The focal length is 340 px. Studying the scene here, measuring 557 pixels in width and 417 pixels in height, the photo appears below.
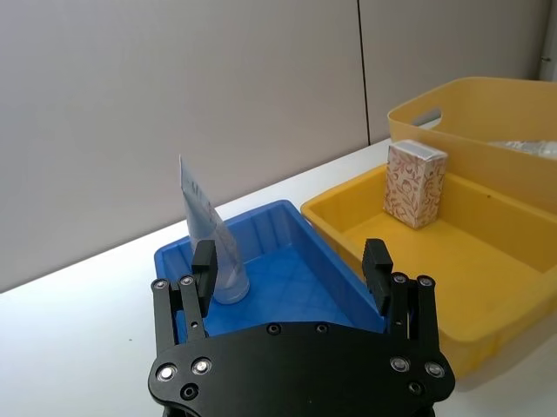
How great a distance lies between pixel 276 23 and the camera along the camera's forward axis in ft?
1.598

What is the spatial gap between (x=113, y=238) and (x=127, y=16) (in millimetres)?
304

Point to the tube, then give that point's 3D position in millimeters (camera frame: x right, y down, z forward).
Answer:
(229, 276), at (-48, 67, 341)

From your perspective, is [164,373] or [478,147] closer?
[164,373]

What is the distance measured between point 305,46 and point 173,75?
209mm

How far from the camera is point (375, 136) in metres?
0.680

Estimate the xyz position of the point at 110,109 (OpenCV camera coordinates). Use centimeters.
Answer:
(-21.3, -12.8, 43.2)

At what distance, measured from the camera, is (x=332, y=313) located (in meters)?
0.344

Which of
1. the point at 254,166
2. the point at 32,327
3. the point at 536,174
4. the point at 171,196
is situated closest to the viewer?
the point at 536,174

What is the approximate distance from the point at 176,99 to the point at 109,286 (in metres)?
0.264

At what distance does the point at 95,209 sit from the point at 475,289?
48.7 centimetres

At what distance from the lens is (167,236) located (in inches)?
20.40

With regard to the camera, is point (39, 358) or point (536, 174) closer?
point (536, 174)

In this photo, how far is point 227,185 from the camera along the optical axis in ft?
1.883

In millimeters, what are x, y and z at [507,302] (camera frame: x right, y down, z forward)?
(173, 70, 254)

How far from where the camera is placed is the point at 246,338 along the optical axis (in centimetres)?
12.0

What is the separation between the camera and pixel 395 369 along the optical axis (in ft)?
0.355

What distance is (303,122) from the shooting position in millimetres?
591
